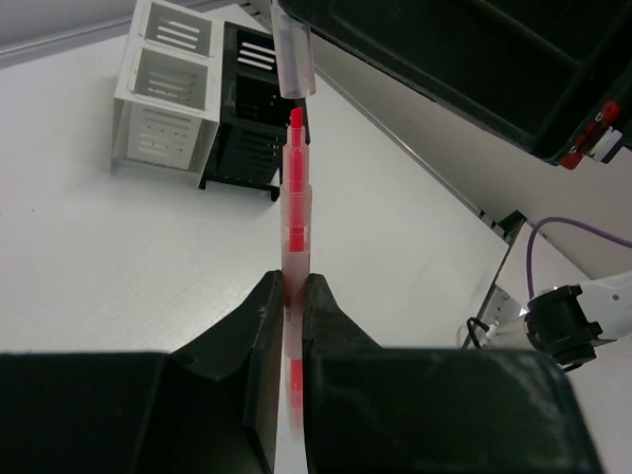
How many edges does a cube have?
Twelve edges
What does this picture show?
A dark two-fingered gripper holds a slim, translucent pink and red object over a pale surface, with white and black slotted containers and part of some robotic equipment nearby.
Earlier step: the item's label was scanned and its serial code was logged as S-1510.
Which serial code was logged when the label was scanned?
The logged serial code was S-1510.
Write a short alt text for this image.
A gripper holds a slender pink and red item upright above a white work surface.
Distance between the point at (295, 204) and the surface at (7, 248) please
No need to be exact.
421 millimetres
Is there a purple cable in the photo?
Yes, a purple cable curves along the right side.
